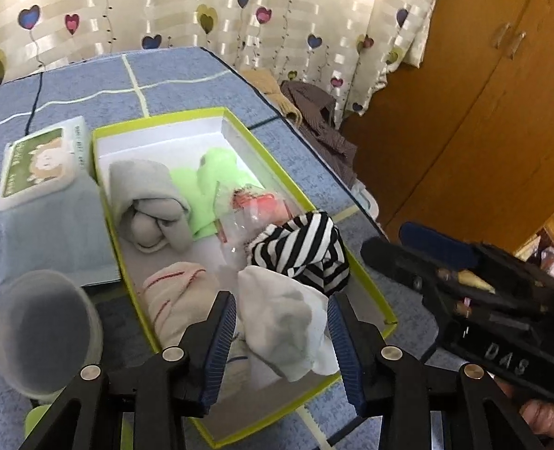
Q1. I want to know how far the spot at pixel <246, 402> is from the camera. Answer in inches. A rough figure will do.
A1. 6 inches

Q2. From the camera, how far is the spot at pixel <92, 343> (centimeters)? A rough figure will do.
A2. 11 centimeters

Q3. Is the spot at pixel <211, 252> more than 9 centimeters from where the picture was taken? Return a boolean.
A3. True

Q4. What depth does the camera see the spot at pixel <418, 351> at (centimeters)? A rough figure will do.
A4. 21 centimeters

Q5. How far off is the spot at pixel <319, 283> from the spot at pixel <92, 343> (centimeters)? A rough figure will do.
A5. 14 centimeters

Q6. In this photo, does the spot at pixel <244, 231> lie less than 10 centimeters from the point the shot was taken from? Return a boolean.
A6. False

